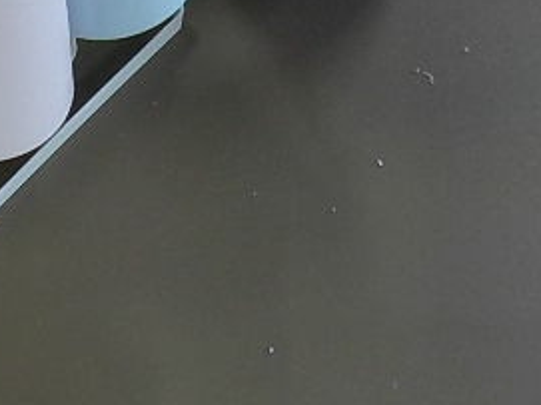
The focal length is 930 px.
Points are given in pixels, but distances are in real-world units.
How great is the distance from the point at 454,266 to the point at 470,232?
2.0cm

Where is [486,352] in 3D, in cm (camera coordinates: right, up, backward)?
(10.0, -7.1, -45.0)

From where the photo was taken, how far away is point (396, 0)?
509 millimetres

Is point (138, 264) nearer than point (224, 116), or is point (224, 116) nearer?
point (138, 264)

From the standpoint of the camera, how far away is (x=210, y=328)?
429mm

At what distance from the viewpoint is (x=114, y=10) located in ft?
1.190

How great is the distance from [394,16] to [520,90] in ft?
0.241

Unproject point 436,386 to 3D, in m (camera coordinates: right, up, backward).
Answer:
(0.076, -0.085, -0.439)

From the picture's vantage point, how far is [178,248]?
0.439 meters

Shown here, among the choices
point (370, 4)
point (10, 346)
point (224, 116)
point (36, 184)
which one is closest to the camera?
point (10, 346)

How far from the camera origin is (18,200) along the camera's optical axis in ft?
1.418

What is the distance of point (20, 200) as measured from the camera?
0.432 m

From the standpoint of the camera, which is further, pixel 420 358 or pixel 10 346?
pixel 420 358

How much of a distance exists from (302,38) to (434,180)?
0.320 ft

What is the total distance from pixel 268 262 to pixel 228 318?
34mm

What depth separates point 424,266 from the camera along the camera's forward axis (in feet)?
1.508

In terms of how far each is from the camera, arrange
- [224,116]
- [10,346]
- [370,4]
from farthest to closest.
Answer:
[370,4]
[224,116]
[10,346]

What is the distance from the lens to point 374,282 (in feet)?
1.483

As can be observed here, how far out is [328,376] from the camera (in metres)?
0.431

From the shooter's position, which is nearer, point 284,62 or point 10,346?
point 10,346

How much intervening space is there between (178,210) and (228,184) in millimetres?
28

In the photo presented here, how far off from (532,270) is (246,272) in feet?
0.454

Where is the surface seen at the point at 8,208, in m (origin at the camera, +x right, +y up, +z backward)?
(-0.123, -0.002, -0.430)
